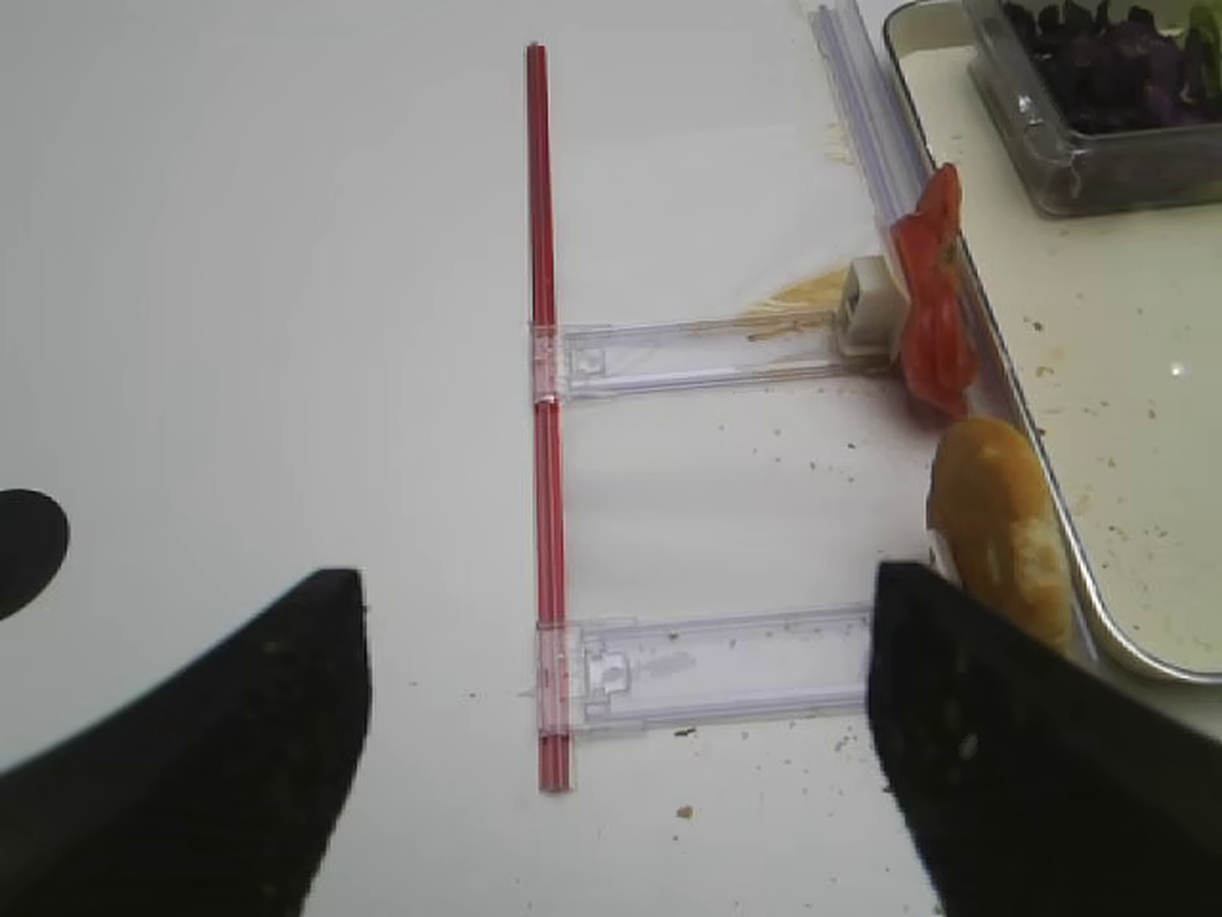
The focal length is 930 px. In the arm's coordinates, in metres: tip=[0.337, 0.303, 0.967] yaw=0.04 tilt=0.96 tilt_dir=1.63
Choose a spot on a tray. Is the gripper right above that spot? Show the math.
Tray: pixel (1096, 314)
Going straight down, the gripper lands at: (624, 878)
Gap right in the image ≈ 0.206 m
Gap up in the image ≈ 0.217 m
Image right, in the arm's axes = (cos(yaw), sin(yaw)) = (cos(0.04), sin(0.04)) = (0.999, 0.040)
Image up, in the arm's axes = (-sin(yaw), cos(yaw)) = (-0.040, 0.999)
Move = gap right × image right + gap up × image up = 0.206 × (0.999, 0.040) + 0.217 × (-0.040, 0.999) = (0.197, 0.225) m
New position = tip + move = (0.337, 0.303) + (0.197, 0.225) = (0.534, 0.528) m
Distance to move = √(0.197² + 0.225²) = 0.299 m
Lined up (within 0.02 m)? 0.299 ≥ 0.02, so no
